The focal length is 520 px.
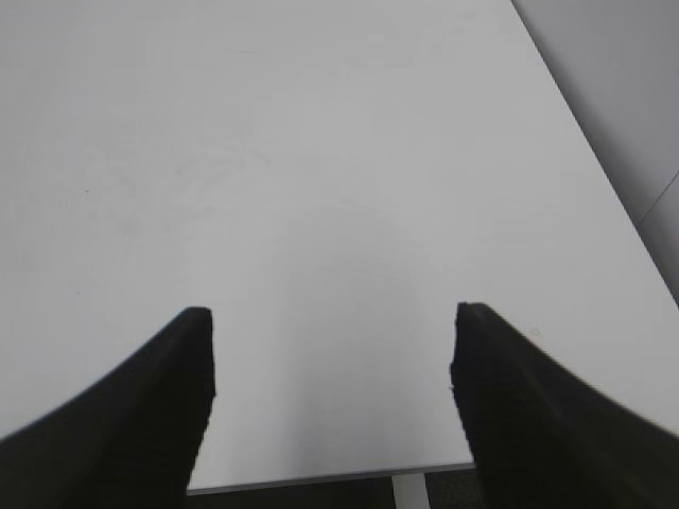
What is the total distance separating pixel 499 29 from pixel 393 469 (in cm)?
51.5

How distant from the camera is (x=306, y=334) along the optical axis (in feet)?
1.24

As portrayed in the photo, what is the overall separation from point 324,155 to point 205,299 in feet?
0.58

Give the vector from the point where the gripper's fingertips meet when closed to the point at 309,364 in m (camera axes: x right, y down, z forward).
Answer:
(-0.022, 0.065, 0.243)

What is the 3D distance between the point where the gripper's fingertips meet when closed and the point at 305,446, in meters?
0.24

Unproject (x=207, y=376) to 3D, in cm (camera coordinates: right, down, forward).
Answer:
(-2.9, 3.1, 11.3)

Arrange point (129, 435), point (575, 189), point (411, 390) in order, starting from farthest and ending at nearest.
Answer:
point (575, 189) → point (411, 390) → point (129, 435)

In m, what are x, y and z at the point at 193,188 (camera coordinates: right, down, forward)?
(-0.128, -0.040, 0.452)

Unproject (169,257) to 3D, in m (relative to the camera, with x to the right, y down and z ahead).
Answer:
(-0.135, 0.018, 0.409)

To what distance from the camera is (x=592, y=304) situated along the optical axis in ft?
1.32

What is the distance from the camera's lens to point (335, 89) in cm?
54.2

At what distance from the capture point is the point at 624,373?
14.59 inches

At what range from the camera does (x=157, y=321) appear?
0.38 metres

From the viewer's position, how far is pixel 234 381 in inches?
13.94

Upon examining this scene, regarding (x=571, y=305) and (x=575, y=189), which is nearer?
(x=571, y=305)

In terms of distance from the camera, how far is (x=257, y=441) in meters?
0.33

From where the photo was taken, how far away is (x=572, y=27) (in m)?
0.55

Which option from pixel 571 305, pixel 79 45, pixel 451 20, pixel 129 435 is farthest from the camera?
pixel 451 20

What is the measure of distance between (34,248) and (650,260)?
1.614ft

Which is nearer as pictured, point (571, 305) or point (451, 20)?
point (571, 305)

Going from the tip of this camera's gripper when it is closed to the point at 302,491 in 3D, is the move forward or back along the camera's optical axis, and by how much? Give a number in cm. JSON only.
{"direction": "forward", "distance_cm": 21.0}

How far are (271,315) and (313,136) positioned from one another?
0.635 ft

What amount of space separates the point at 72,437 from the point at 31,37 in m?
0.62

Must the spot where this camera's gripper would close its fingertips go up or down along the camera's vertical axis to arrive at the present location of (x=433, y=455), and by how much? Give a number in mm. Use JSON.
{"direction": "down", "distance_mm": 115}

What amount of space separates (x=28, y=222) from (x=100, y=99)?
152 millimetres

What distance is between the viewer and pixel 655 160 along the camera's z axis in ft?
1.51
